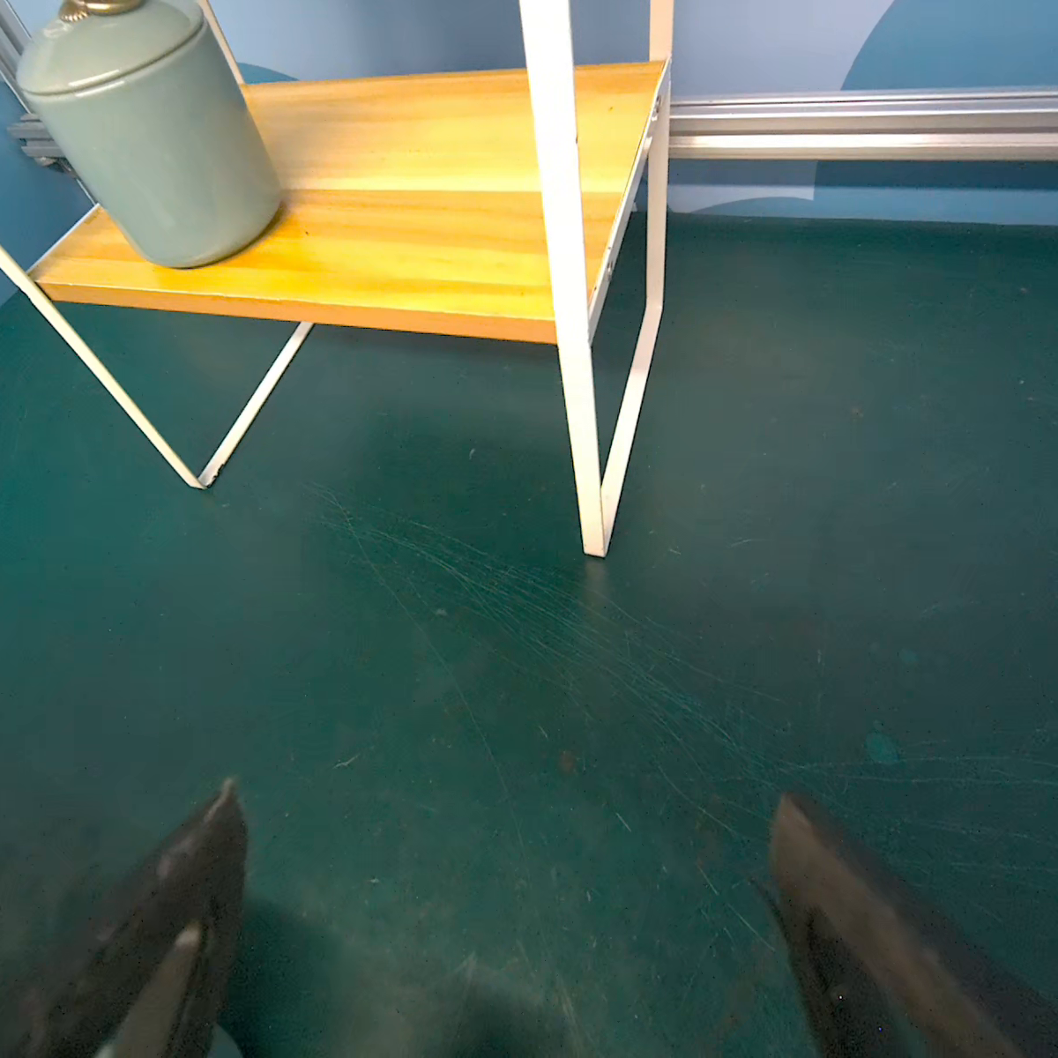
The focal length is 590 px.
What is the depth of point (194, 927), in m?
0.08
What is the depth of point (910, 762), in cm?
26.7
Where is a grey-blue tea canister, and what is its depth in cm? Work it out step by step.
Pixel: (130, 85)
Edge pixels: (79, 176), (230, 70)
Apparent size = √((230 − 79)² + (176 − 70)²) = 184 px
Actual size ≈ 7.5 cm
Depth = focal length × actual size / apparent size = 590 × 7.5 / 184 = 24.0 cm
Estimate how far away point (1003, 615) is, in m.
0.29
